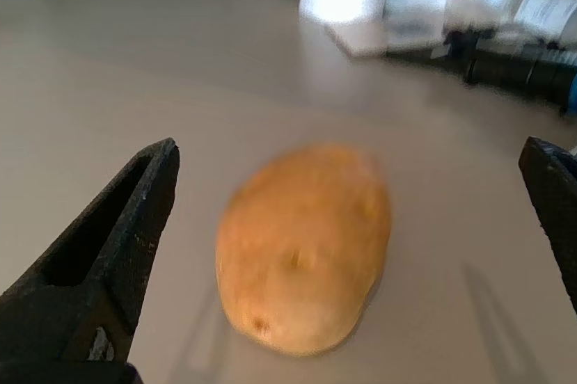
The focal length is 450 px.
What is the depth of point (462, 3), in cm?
49.1
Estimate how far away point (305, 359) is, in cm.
16.0
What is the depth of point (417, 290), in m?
0.19
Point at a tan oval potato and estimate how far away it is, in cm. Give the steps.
Pixel: (305, 222)
Endpoints: (227, 207), (376, 280)
Size in the image = √((376 - 227)² + (280 - 207)²) = 166 px
True size ≈ 6.0 cm
Distance = focal length × true size / size in the image = 450 × 6.0 / 166 = 16.3 cm
